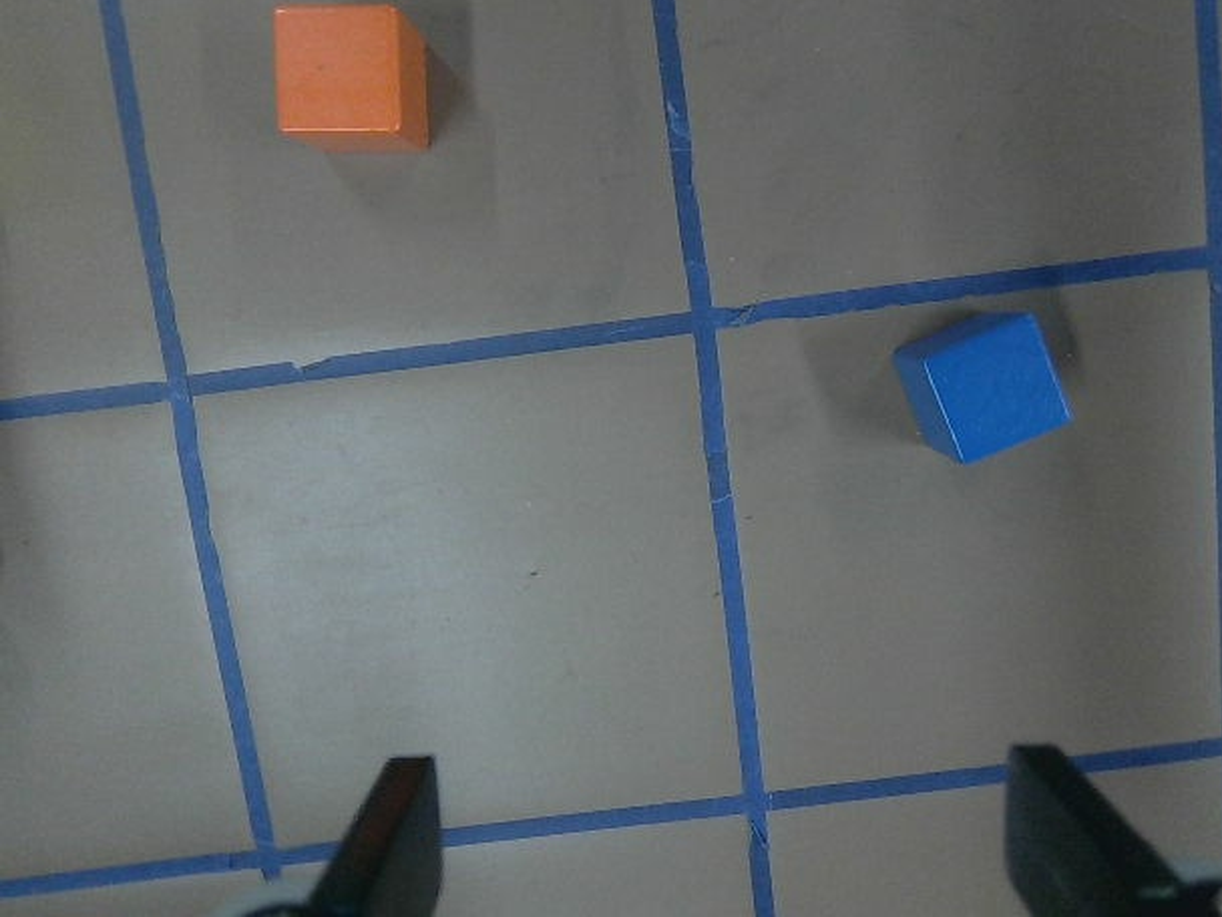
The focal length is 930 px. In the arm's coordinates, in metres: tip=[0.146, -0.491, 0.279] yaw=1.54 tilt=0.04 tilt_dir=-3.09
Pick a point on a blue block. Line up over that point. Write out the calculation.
Blue block: pixel (979, 383)
Spot straight below the gripper: (676, 512)
Offset right in the image ≈ 0.124 m
Offset up in the image ≈ 0.060 m
Image right, in the arm's axes = (cos(yaw), sin(yaw)) = (cos(1.54), sin(1.54)) = (0.031, 1.000)
Image up, in the arm's axes = (-sin(yaw), cos(yaw)) = (-1.000, 0.031)
Move = offset right × image right + offset up × image up = 0.124 × (0.031, 1.000) + 0.060 × (-1.000, 0.031) = (-0.056, 0.126) m
Goal = tip + move = (0.146, -0.491) + (-0.056, 0.126) = (0.090, -0.365) m
Distance to move = √((-0.056)² + 0.126²) = 0.138 m
Lined up before moving (within 0.02 m)? 0.138 ≥ 0.02, so no
